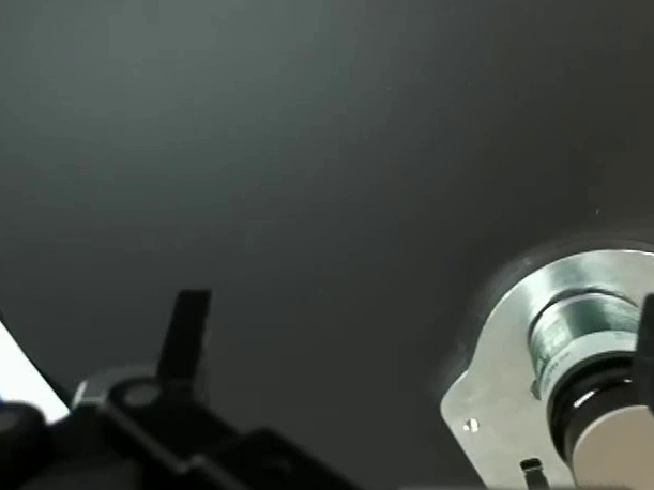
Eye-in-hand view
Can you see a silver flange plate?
Yes.
